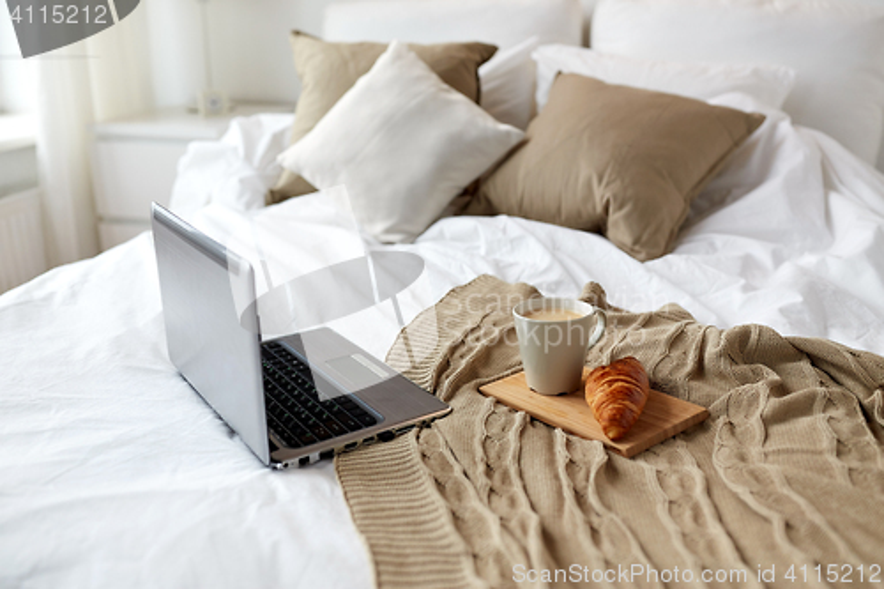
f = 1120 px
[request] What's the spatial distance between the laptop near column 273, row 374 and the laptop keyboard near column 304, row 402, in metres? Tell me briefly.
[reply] approx 0.08 meters
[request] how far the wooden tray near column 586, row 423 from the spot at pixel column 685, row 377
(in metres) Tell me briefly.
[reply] ~0.16 meters
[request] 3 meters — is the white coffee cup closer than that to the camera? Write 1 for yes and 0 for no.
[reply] 1
